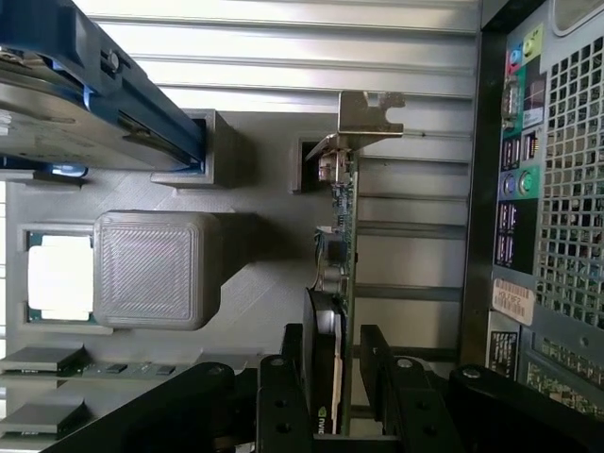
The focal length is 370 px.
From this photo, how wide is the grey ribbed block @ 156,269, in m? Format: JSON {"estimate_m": 0.03}
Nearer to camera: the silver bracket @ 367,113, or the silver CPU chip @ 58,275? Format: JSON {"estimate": "silver bracket"}
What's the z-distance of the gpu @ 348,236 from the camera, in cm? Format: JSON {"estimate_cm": 15}
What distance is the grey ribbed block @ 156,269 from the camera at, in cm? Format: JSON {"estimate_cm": 9}
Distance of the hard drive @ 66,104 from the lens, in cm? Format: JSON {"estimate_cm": 10}
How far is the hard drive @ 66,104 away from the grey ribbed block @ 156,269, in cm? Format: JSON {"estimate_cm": 5}
